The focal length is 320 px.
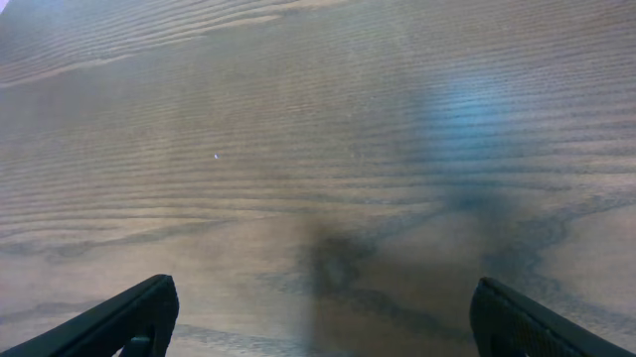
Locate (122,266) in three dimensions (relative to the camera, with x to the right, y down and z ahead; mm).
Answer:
(-132, 58, 214)

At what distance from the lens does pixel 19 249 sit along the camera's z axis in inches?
9.82

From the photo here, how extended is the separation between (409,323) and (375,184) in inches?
2.92

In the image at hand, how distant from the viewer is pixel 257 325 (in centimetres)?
17.2

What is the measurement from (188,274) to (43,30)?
406 millimetres

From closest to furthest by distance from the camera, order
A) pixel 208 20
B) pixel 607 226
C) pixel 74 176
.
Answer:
pixel 607 226 → pixel 74 176 → pixel 208 20

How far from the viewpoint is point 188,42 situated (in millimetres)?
297

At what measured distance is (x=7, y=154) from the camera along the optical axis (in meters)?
0.308

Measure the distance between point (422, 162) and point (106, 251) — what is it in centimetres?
21.9

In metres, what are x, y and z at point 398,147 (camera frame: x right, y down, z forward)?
(0.046, -0.019, 0.191)

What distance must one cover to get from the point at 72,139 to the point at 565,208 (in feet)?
1.214

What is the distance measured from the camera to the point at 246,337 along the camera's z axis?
0.171 m

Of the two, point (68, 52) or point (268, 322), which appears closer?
point (268, 322)

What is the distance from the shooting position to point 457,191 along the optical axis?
6.69 inches

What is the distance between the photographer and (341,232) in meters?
0.179

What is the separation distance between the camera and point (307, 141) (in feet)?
0.693

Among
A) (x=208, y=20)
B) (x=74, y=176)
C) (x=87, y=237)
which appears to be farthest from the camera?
(x=208, y=20)

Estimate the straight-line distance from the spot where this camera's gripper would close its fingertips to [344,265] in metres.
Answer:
0.079

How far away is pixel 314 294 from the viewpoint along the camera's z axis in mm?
170

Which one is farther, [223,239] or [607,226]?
[223,239]

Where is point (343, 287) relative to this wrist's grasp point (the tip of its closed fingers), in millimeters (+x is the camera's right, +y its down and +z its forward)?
(13, 22, 72)

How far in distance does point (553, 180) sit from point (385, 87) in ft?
0.356

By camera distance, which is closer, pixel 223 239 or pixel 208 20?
pixel 223 239

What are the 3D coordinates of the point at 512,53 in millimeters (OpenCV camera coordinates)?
(117, -77, 194)

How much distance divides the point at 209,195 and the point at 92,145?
0.141 meters

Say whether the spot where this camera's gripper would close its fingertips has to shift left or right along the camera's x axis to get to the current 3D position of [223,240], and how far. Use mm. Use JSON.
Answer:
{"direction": "left", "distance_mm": 59}

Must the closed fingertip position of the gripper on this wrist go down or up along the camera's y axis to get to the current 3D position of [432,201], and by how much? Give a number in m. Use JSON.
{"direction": "up", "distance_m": 0.022}
